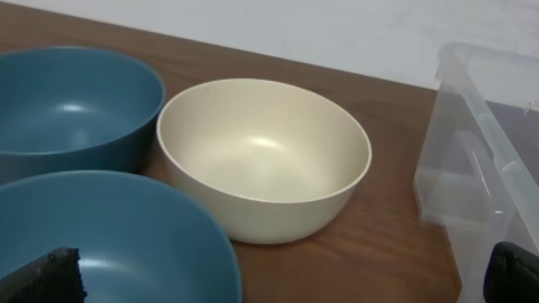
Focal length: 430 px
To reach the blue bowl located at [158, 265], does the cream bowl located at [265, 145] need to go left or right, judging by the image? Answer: Left.
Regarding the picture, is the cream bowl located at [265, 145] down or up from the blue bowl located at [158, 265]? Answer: Up.
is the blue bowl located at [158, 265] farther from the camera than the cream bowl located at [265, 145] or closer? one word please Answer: Closer.
